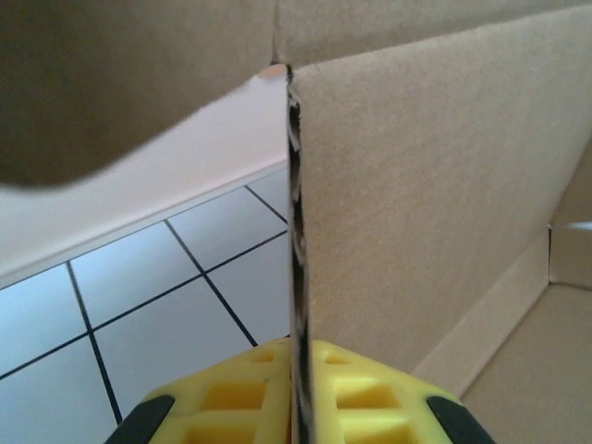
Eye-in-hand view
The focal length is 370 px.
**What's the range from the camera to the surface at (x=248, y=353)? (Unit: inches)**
approximately 3.2 in

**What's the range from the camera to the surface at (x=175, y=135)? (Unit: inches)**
approximately 15.6 in

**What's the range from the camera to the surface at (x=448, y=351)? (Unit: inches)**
approximately 8.2 in

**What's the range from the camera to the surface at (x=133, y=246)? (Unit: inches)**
approximately 14.3 in

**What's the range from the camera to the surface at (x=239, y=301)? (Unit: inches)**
approximately 12.0 in

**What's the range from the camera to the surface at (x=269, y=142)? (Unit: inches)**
approximately 18.6 in

